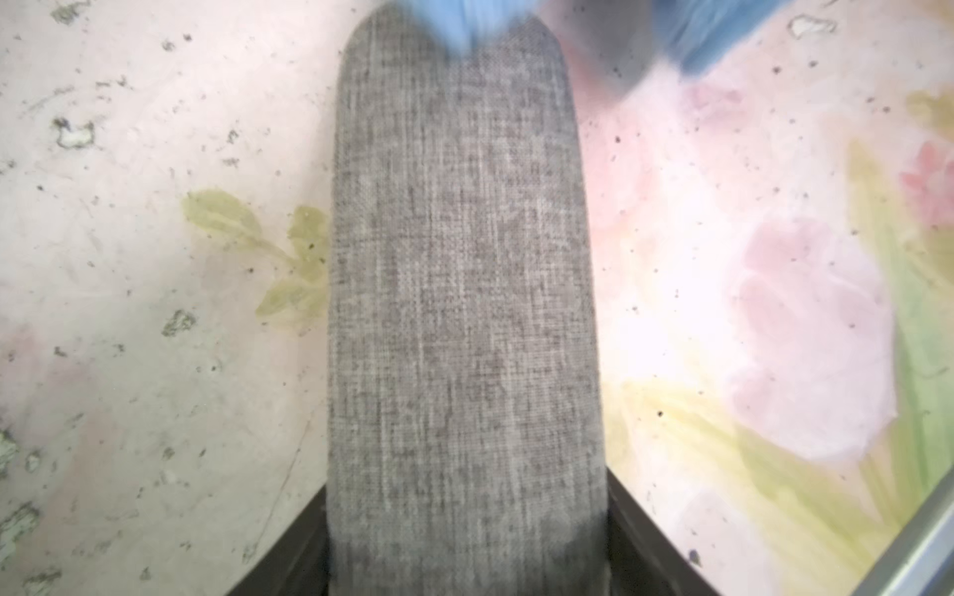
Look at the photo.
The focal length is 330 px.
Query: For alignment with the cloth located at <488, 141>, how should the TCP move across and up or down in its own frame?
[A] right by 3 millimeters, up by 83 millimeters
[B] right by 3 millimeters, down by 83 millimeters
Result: A
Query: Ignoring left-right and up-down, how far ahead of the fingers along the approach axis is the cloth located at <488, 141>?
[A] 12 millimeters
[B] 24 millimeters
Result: A
